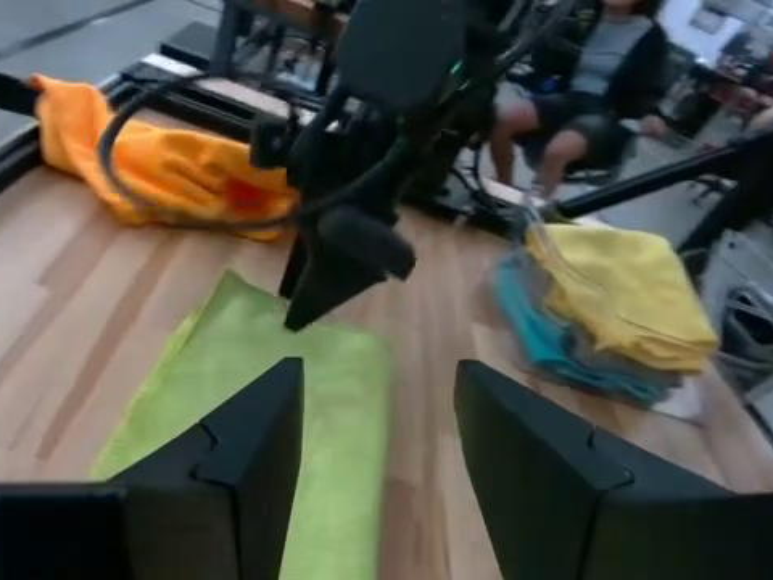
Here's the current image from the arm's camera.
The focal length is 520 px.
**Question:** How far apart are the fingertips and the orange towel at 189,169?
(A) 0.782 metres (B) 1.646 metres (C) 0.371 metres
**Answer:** (C)

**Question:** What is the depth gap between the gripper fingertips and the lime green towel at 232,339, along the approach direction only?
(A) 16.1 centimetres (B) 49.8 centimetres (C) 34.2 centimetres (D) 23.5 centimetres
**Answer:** (D)

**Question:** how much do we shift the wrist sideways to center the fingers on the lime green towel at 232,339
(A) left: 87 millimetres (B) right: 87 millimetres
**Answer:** (A)

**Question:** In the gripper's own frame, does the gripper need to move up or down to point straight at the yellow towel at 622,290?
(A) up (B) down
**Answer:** (B)

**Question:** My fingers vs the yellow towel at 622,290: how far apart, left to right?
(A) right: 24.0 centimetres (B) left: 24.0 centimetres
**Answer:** (A)

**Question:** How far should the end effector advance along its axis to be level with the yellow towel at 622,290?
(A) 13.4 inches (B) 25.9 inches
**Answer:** (A)

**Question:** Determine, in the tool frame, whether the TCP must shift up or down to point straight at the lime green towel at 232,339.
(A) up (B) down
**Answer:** (B)

